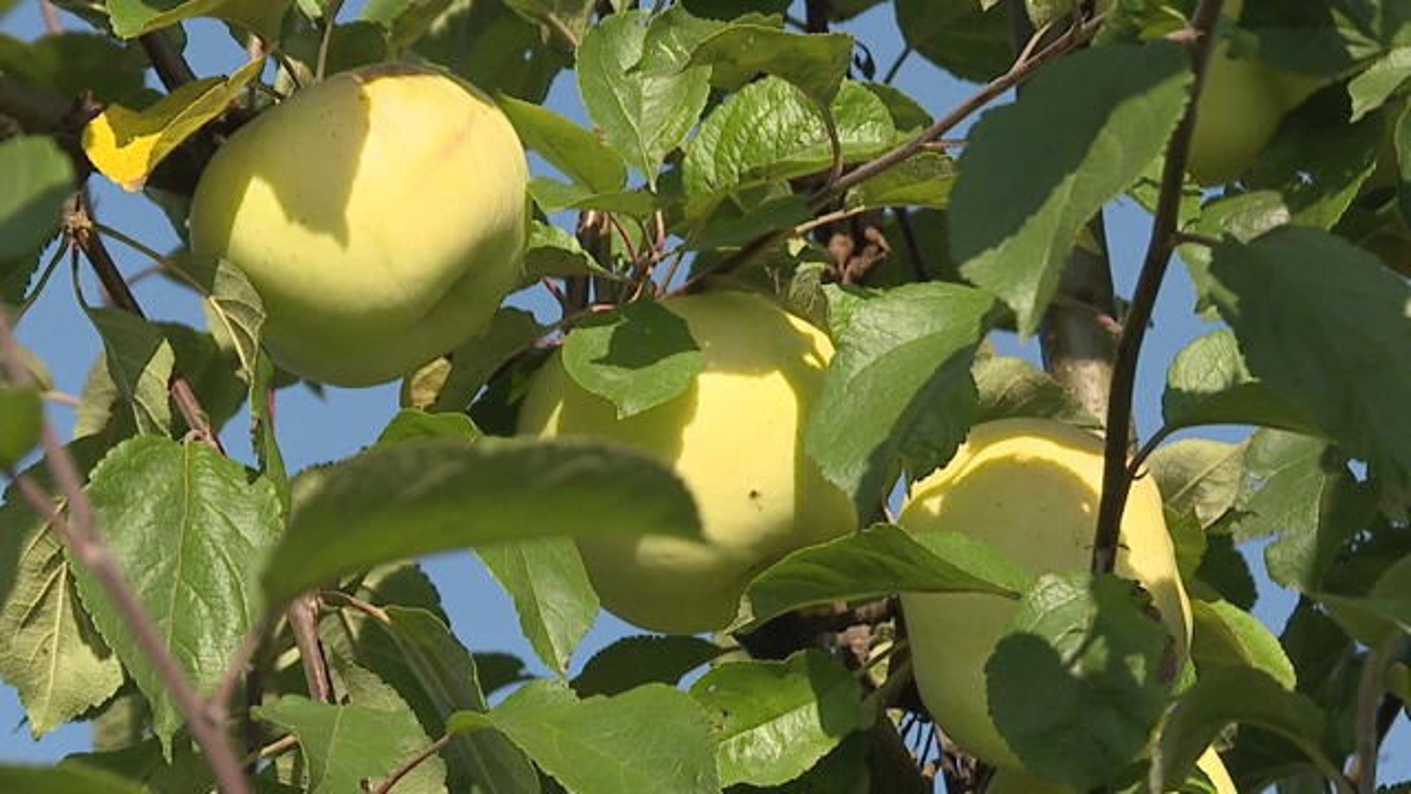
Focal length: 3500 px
From the camera, how far is the tree branch near column 905, row 148? Answer in inches.

34.9 inches from the camera.

Tell me how far into the scene the spot at column 684, row 448 sits, measured from the camera. Answer in inches.

Roughly 35.6 inches.

What is the direct line distance between the ripe apple near column 1039, row 534 and the tree branch near column 905, row 148? Answer in inches.

That's roughly 4.1 inches.

Q: distance between the yellow leaf near column 157, row 126 and the spot at column 684, row 448? Answer in inches.

Straight line: 6.2 inches.

I need to know if the yellow leaf near column 157, row 126 is closer than 20 inches to the camera.

nope

how far the spot at column 664, row 614 from the spot at column 728, row 166
Answer in inches.

They're about 4.9 inches apart.

The ripe apple near column 1039, row 534 is how far from the camera? Answer in inches.

About 35.0 inches.

Work out how far the spot at column 514, row 334 is from the camera's viewpoint. Answer in inches.

Roughly 37.3 inches.

